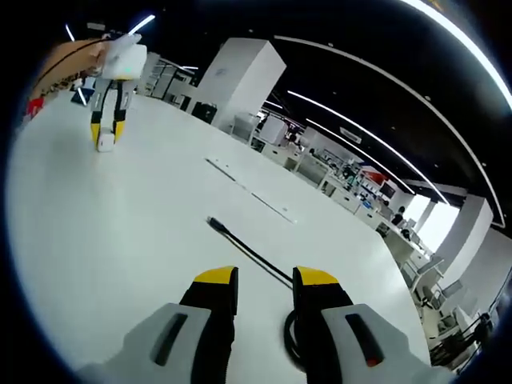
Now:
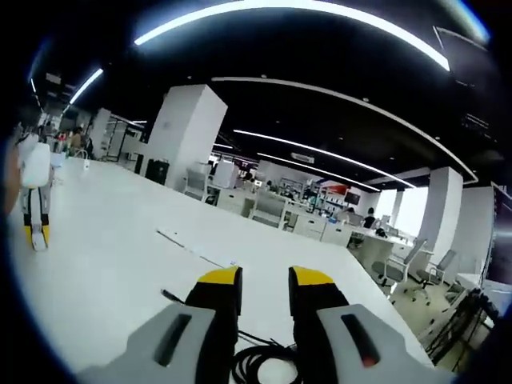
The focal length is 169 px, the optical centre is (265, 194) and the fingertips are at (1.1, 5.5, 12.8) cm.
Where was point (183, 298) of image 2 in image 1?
[233, 231]
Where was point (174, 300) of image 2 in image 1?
[221, 231]
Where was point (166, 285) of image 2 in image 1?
[215, 213]
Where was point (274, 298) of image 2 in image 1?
[317, 252]
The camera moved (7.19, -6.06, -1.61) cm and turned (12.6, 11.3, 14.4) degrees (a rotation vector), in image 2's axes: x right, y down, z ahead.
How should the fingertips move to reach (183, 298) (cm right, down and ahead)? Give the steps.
Same point in image 1: (233, 231)
Lens distortion: too large to triangulate
Depth ≈ 22.9 cm
Right of the camera ≈ -14.3 cm
Down from the camera ≈ 18.0 cm
Offset = (right, down, depth) − fingertips = (-14.3, 18.0, 22.9) − (1.1, 5.5, 12.8) = (-15.4, 12.5, 10.1) cm
Between the fingers? no
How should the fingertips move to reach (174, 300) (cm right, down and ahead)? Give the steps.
Same point in image 1: (221, 231)
Lens distortion: too large to triangulate
Depth ≈ 21.1 cm
Right of the camera ≈ -15.2 cm
Down from the camera ≈ 17.6 cm
Offset = (right, down, depth) − fingertips = (-15.2, 17.6, 21.1) − (1.1, 5.5, 12.8) = (-16.3, 12.1, 8.3) cm
Between the fingers? no
